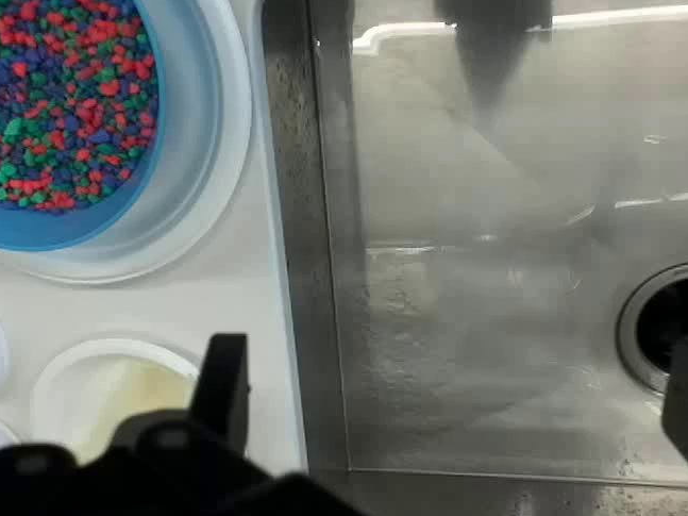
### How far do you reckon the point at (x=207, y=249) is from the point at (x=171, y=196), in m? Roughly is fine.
0.04 metres.

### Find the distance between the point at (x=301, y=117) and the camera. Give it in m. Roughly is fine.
0.54 metres.

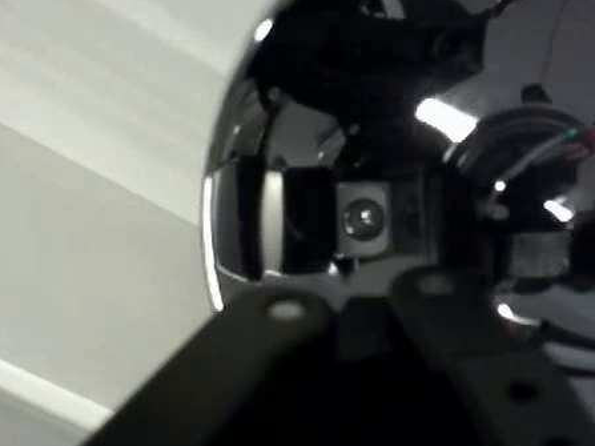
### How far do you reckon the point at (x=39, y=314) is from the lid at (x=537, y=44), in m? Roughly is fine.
0.28 metres.

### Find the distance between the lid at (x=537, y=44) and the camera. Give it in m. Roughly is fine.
0.17 metres.

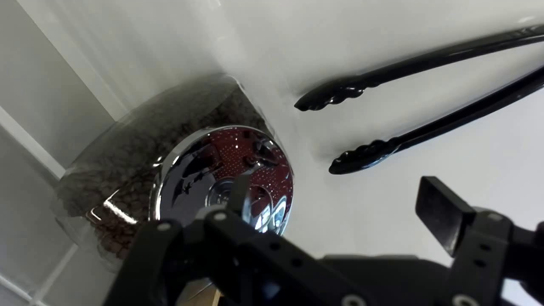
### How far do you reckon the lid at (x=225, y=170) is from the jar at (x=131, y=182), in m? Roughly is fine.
0.07 metres.

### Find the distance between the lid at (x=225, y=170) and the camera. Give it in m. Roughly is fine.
0.25 metres.

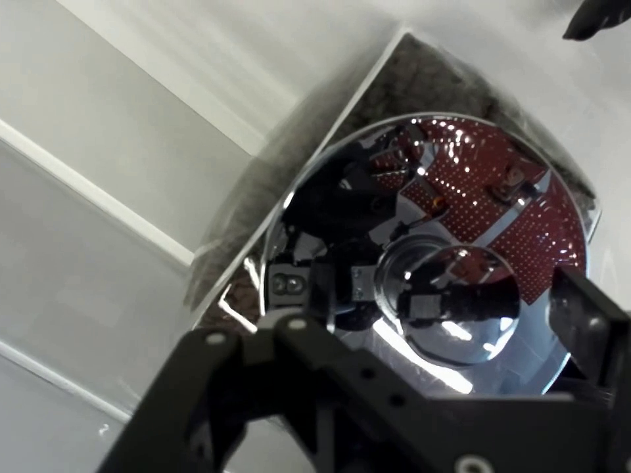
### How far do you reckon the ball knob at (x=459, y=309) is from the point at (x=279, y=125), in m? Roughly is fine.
0.23 metres.

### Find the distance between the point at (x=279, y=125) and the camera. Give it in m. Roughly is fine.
0.35 metres.

